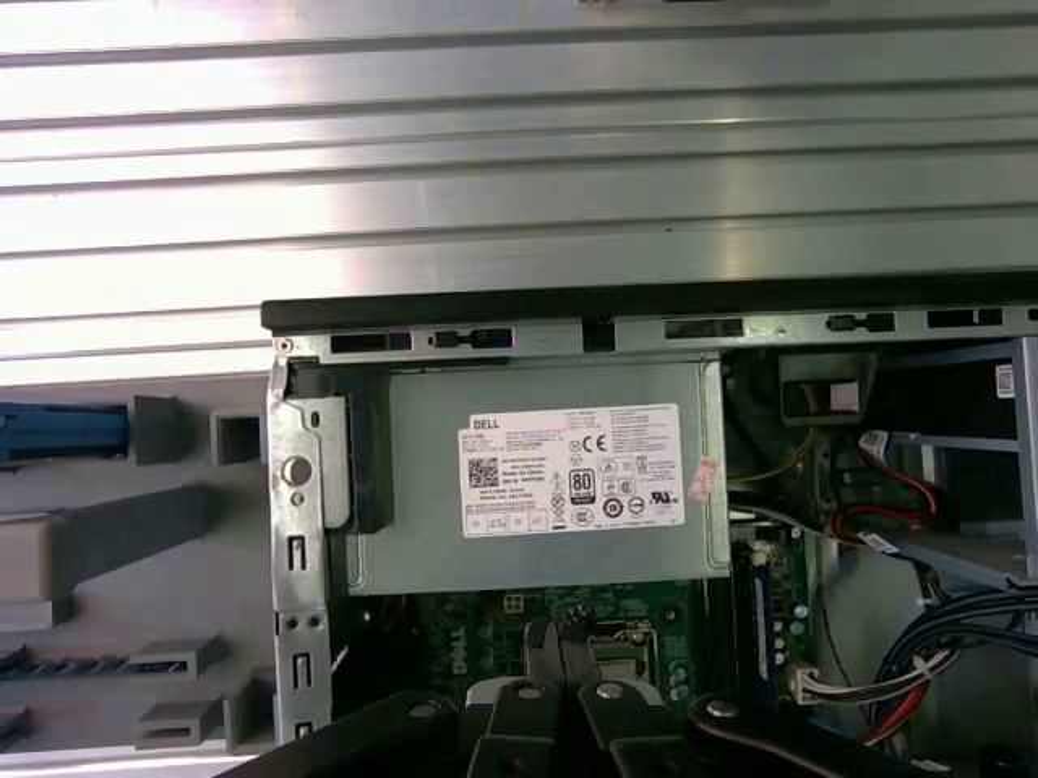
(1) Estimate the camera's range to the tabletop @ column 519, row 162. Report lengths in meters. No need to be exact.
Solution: 0.39 meters
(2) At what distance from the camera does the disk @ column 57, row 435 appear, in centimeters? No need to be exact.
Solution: 28 centimeters
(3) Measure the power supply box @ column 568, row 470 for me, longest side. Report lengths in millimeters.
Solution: 113 millimeters
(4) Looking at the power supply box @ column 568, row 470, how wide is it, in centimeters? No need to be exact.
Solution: 8 centimeters
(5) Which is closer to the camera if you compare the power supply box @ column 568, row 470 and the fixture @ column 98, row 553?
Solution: the power supply box
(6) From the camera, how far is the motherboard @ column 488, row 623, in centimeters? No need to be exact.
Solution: 36 centimeters
